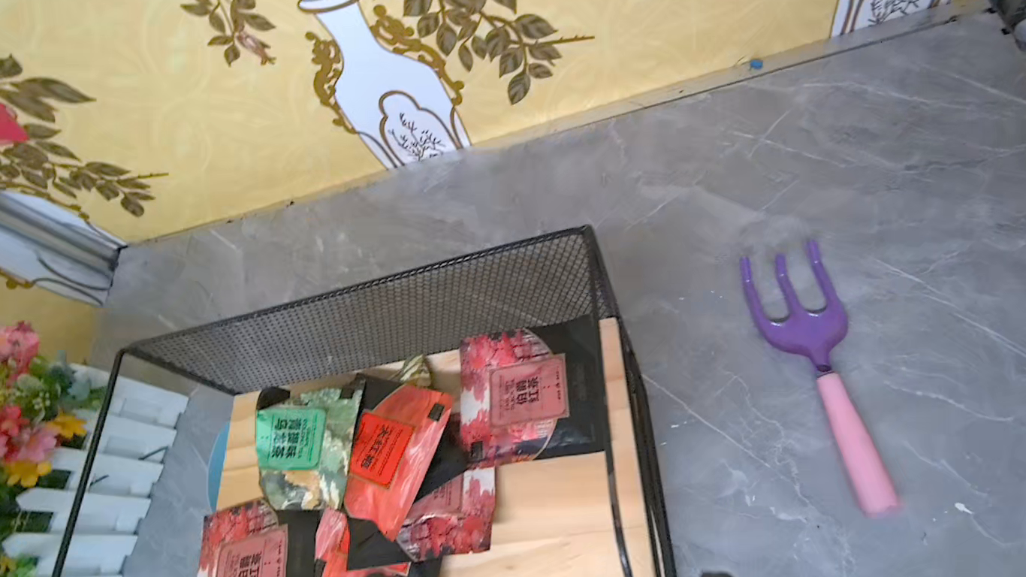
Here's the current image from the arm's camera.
As the crow flies, the green tea bag at pixel column 305, row 422 to the red tea bag at pixel column 405, row 412 is 7 cm.
The red tea bag at pixel column 405, row 412 is at a depth of 32 cm.
The image puts the green tea bag at pixel column 305, row 422 at a depth of 33 cm.
Width-wise, the green tea bag at pixel column 305, row 422 comes in at 6 cm.
